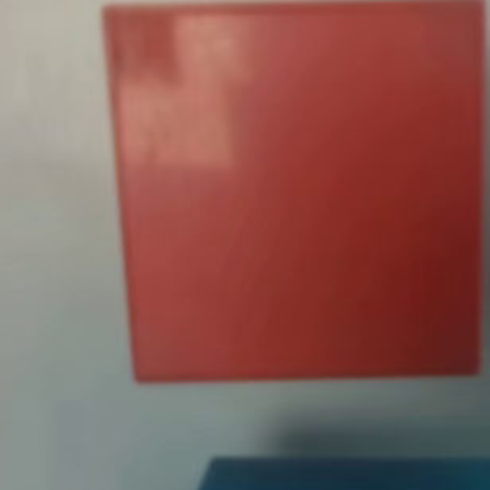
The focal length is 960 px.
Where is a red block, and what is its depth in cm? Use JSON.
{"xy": [298, 142], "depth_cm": 10.9}
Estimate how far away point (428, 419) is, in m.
0.148
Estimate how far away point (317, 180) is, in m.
0.110
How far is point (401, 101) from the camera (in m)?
0.108
